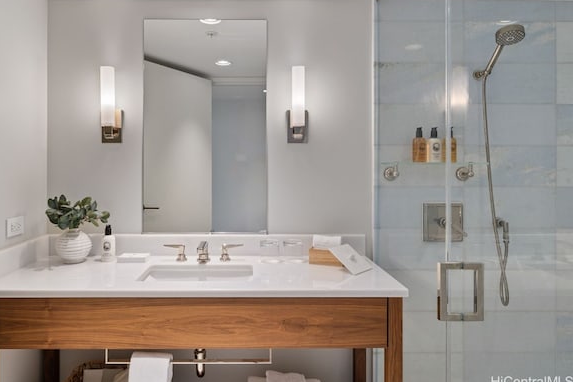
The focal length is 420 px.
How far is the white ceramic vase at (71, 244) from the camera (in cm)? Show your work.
Endpoints: (55, 246), (92, 246)
Actual size ≈ 16.5 cm
Size in pixels = 92 − 55 = 37 px
Depth = focal length × actual size / size in pixels = 420 × 16.5 / 37 = 187.3 cm
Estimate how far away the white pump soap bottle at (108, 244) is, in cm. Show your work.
Endpoints: (109, 223), (106, 261)
Actual size ≈ 17.7 cm
Size in pixels = √((109 − 106)² + (261 − 223)²) = 38 px
Depth = focal length × actual size / size in pixels = 420 × 17.7 / 38 = 195.6 cm
